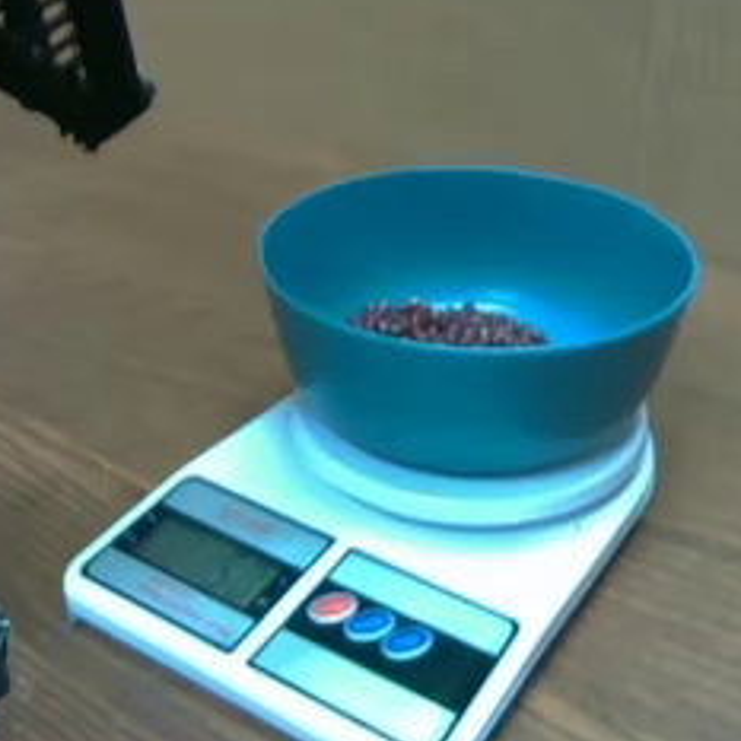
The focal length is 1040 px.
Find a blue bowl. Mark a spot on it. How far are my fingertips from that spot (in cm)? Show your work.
Where the fingertips would meet: at (507, 647), depth ≈ 9.5 cm
Blue bowl: at (542, 246), depth ≈ 47.2 cm
Forward = object depth − fingertip depth = 47.2 − 9.5 = 37.7 cm
Right of the fingertips ≈ 1.5 cm
Down from the fingertips ≈ -4.5 cm
Distance = √(forward² + right² + down²) = √(37.7² + 1.5² + (-4.5)²) = 38.0 cm
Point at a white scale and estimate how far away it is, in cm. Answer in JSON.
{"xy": [345, 586], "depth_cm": 34.1}
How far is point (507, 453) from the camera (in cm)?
35.2
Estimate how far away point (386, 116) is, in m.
0.768
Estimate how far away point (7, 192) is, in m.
0.684
